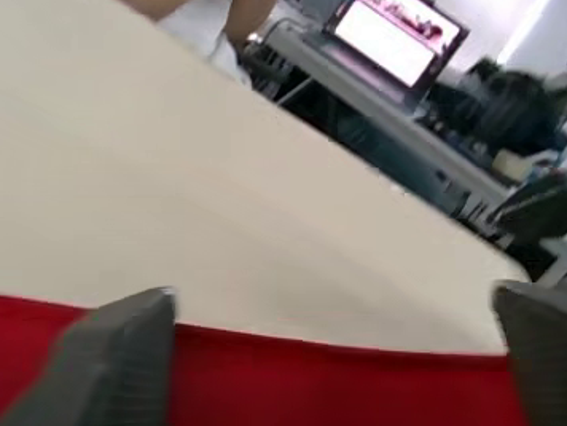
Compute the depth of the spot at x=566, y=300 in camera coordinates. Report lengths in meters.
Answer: The camera is 0.09 meters from the spot at x=566, y=300.
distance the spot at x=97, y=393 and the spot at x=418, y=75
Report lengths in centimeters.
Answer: I get 156 centimeters.
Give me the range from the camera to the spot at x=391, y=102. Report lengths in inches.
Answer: Its depth is about 54 inches.
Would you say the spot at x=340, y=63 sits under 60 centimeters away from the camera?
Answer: no
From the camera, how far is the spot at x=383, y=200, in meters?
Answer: 0.51 meters or so.
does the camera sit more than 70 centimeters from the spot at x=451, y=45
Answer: yes
